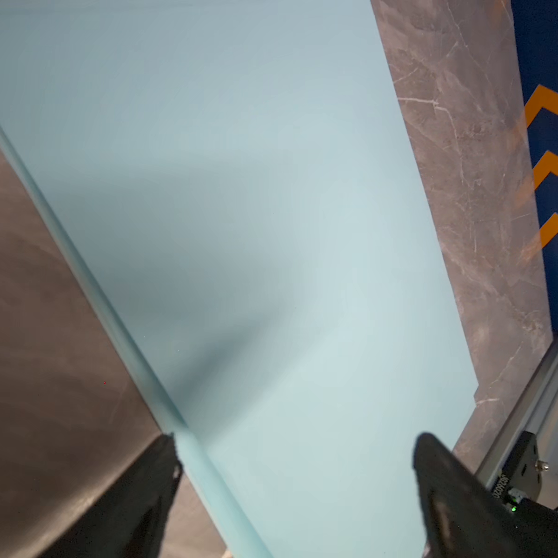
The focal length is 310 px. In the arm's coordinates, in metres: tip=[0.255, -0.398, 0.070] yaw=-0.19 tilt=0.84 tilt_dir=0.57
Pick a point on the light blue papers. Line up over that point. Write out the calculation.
Light blue papers: pixel (229, 217)
Where the gripper would land: (225, 406)
Gap right in the picture ~ 0.001 m
Gap up in the picture ~ 0.076 m
Picture right, in the arm's axes = (cos(yaw), sin(yaw)) = (cos(-0.19), sin(-0.19)) = (0.982, -0.189)
Picture up, in the arm's axes = (-sin(yaw), cos(yaw)) = (0.189, 0.982)
Move = gap right * picture right + gap up * picture up = 0.001 * (0.982, -0.189) + 0.076 * (0.189, 0.982) = (0.015, 0.074) m
Target = tip + move = (0.255, -0.398) + (0.015, 0.074) = (0.270, -0.324) m
Length of the move = sqrt(0.015**2 + 0.074**2) = 0.076 m
Lined up already (within 0.02 m)? 0.076 >= 0.02, so no
